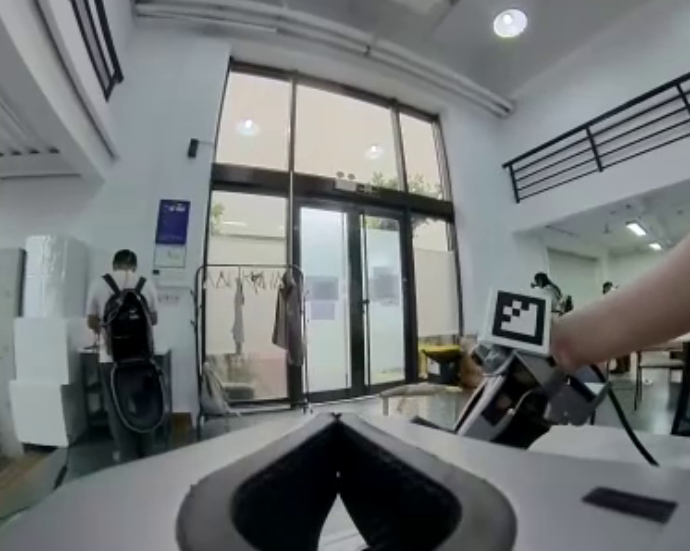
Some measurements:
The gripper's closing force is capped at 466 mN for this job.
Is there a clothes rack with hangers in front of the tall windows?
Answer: Yes, there is.
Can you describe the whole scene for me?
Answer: This is a bright, high-ceilinged indoor space with white walls, tall dark-framed windows and glass double doors. A person stands with their back to the camera on the left near stacked white boxes, and a clothes rack stands by the windows. On the right, an arm reaches in beside a device with a black-and-white square marker, and the dark jaws of a gripper are in the foreground.
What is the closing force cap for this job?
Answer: 466 mN
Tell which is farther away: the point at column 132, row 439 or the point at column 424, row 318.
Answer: The point at column 424, row 318
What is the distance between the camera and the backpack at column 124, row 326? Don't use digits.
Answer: One hundred forty-four centimetres
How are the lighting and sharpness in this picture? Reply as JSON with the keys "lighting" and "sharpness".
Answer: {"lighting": "bright, with ceiling lights on and pale light at the windows", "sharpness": "somewhat soft, with fine details blurred"}
